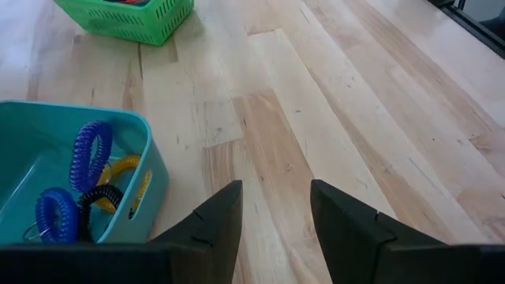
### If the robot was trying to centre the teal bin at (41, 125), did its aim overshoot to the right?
yes

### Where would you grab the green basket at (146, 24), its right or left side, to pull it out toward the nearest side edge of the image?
left

